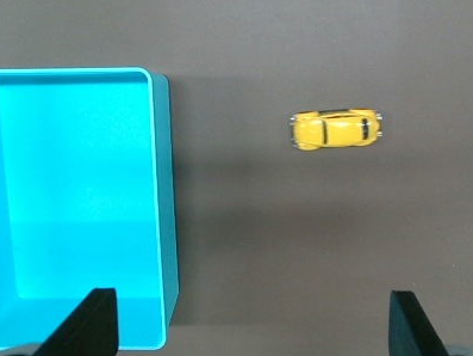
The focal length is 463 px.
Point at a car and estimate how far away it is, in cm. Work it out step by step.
Position in the image: (337, 130)
Endpoints: (292, 132), (380, 126)
Size in the image = √((380 − 292)² + (132 − 126)²) = 88 px
Actual size ≈ 11.3 cm
Depth = focal length × actual size / size in the image = 463 × 11.3 / 88 = 59.5 cm
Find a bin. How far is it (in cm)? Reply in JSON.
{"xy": [166, 194], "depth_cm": 55.7}
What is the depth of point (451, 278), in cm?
62.3
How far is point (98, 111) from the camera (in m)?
0.594
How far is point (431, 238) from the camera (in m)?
0.615
